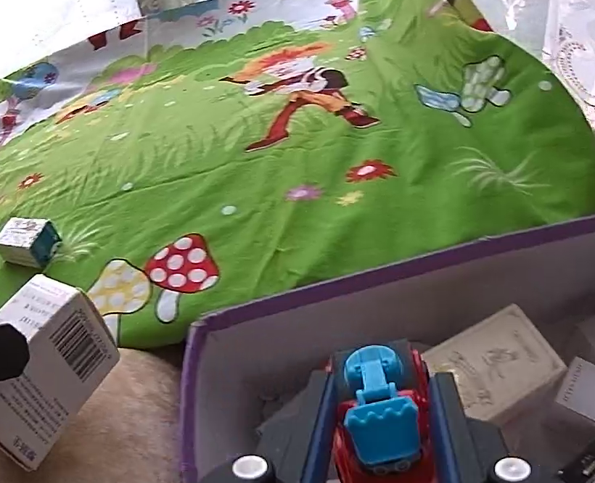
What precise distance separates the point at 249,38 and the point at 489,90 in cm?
41.1

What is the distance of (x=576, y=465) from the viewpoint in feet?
0.656

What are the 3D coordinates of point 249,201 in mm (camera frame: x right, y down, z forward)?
(-36, -29, 329)

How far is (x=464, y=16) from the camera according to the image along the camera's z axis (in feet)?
1.209

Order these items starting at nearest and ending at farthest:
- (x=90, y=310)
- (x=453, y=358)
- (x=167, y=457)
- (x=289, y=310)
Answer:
(x=90, y=310), (x=167, y=457), (x=453, y=358), (x=289, y=310)

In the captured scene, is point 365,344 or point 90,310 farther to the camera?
point 365,344

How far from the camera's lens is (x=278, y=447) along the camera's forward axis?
0.088 metres

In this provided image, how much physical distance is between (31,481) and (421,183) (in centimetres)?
29.1

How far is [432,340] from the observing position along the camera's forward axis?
28.8cm

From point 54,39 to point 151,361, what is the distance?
73.6 cm

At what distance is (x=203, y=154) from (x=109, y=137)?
16.5cm

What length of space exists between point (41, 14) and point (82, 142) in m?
0.404

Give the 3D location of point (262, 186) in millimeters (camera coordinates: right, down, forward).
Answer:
(-27, -42, 338)

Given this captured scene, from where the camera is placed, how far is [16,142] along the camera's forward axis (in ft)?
1.948

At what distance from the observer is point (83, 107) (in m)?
0.604

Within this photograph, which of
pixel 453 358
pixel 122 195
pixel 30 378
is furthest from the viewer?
pixel 122 195

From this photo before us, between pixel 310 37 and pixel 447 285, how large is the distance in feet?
1.479

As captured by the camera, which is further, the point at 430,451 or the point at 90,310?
the point at 90,310

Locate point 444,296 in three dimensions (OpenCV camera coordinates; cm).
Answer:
(8.9, 3.3, 25.9)

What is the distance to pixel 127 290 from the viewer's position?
0.291 meters

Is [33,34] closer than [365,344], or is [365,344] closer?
[365,344]

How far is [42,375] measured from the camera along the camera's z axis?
0.456ft

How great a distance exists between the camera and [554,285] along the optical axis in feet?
0.888
